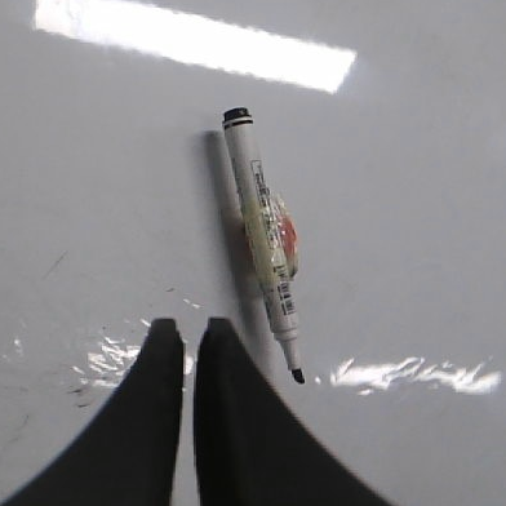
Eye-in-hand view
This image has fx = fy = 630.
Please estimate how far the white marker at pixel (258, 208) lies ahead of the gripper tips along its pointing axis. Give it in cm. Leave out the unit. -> 18.8
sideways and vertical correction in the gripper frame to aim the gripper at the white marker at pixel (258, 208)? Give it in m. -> 0.035 to the right, 0.048 down
